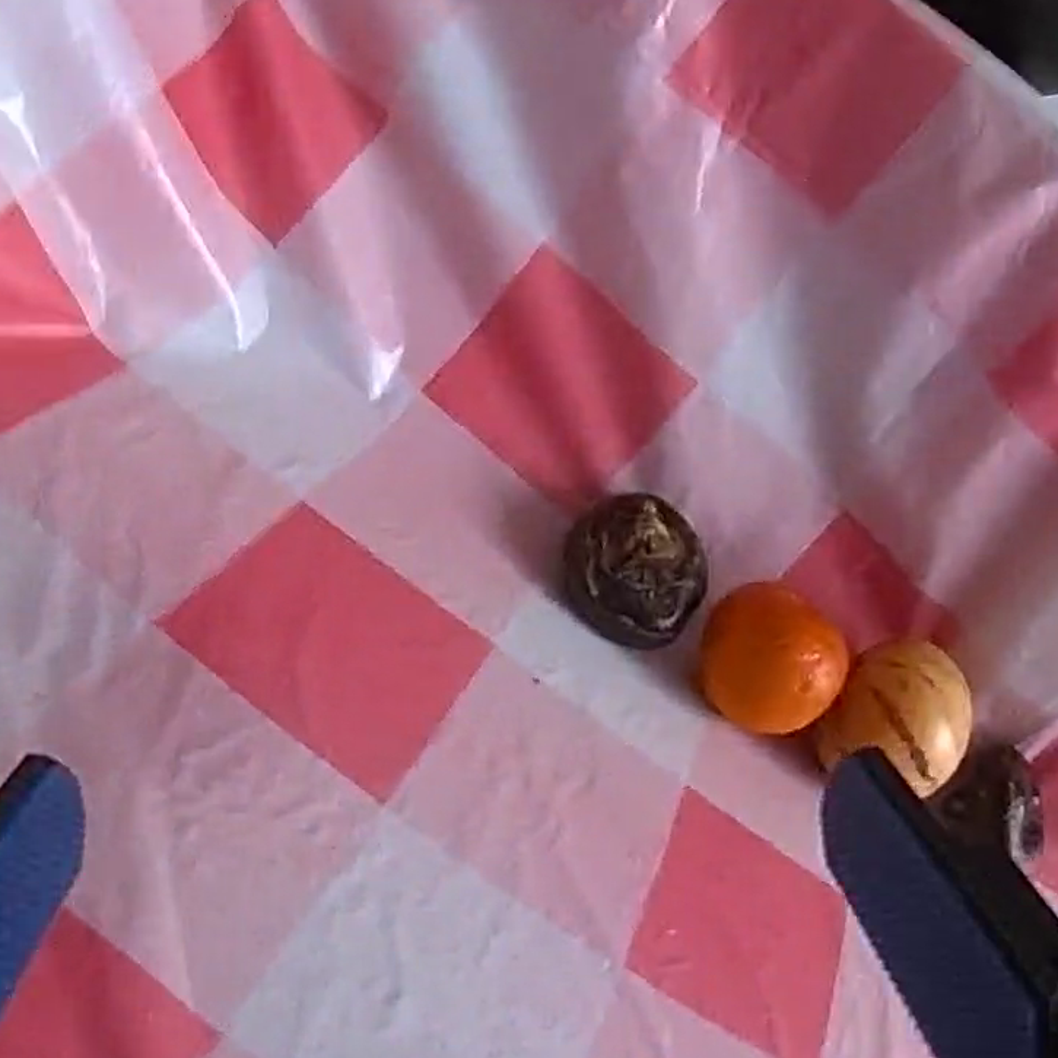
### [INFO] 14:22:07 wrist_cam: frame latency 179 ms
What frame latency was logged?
The logged frame latency was 179 ms.

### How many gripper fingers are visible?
Two gripper fingers are visible.

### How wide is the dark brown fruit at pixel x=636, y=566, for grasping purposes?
My estimate is 3.9 cm.

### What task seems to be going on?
A gripper seems to be picking up or moving small round fruits on a table.

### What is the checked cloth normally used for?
Covering and protecting a table

